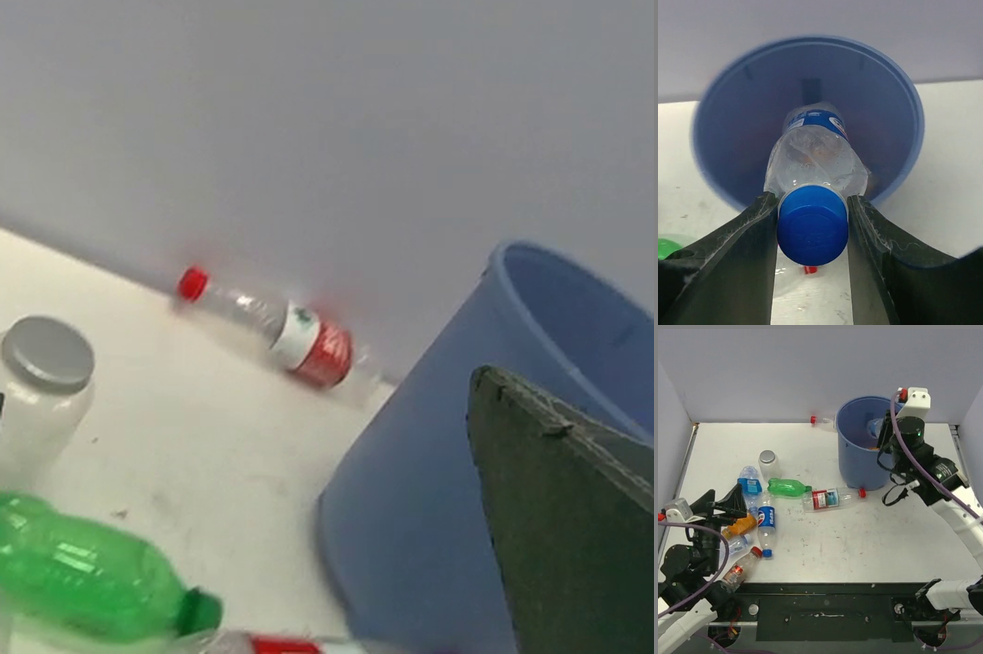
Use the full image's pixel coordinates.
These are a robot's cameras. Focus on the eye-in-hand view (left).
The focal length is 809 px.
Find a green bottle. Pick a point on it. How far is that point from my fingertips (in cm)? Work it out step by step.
Where the fingertips would meet: pixel (226, 379), depth ~ 14.9 cm
Green bottle: pixel (73, 574), depth ~ 45.6 cm
Forward = object depth - fingertip depth = 45.6 - 14.9 = 30.7 cm
Right of the fingertips ~ -9.8 cm
Down from the fingertips ~ 14.6 cm
Distance = sqrt(forward**2 + right**2 + down**2) = sqrt(30.7**2 + (-9.8)**2 + 14.6**2) = 35.4 cm
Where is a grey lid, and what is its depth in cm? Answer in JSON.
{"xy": [36, 379], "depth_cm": 44.6}
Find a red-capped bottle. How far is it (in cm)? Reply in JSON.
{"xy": [280, 323], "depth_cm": 80.0}
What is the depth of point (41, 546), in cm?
45.3
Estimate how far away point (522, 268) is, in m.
0.624
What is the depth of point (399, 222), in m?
0.794
